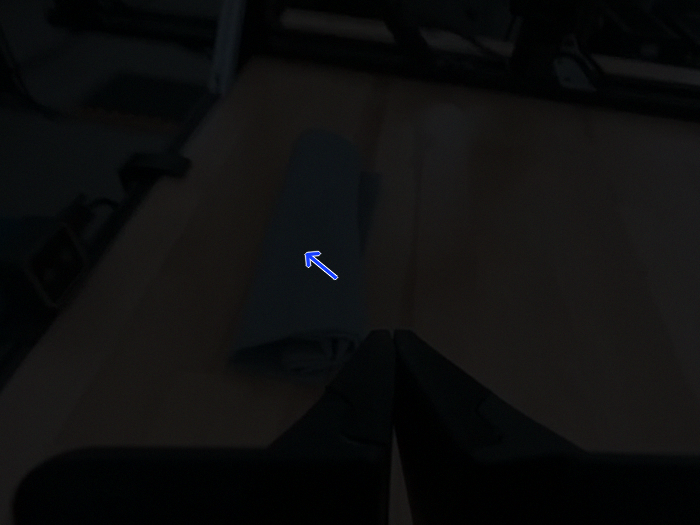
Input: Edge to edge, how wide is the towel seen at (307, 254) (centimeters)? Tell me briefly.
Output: A gripper closing on the towel seen at (307, 254) needs an opening of about 7.3 cm.
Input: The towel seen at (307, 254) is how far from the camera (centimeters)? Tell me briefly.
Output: From the lens, the towel seen at (307, 254) is about 30.8 cm away.
